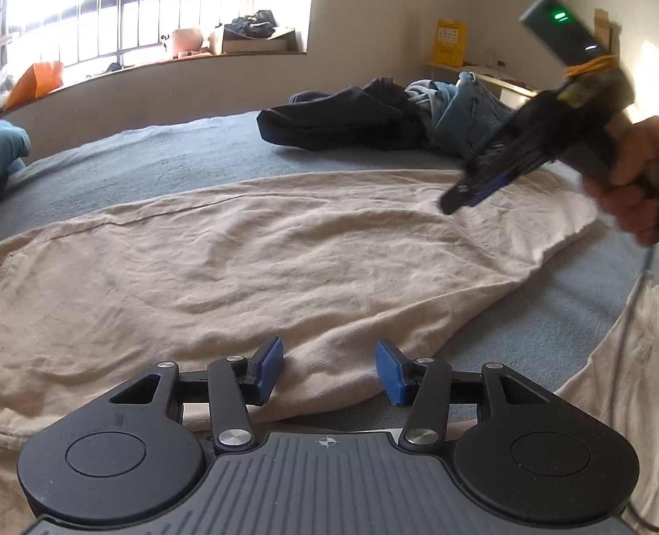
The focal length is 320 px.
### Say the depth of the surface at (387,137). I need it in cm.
47.2 cm

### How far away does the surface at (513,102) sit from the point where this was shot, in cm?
116.2 cm

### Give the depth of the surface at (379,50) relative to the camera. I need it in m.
1.337 m

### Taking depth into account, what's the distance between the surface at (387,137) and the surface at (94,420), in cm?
50.6 cm

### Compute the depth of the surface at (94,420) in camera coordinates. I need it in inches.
2.2 in

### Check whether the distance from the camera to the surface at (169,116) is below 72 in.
Yes

